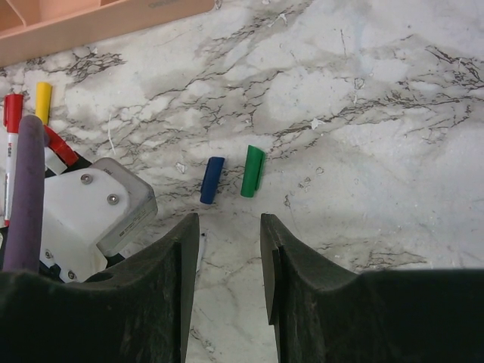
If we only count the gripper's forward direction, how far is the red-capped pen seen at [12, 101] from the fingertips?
184 mm
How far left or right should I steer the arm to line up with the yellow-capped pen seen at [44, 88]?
191 mm to the left
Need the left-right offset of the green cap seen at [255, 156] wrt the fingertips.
18 mm to the right
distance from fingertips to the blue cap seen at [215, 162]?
106 mm
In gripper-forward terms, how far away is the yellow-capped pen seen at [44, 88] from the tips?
184 mm
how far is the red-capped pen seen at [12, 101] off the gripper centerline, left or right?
232 mm to the left
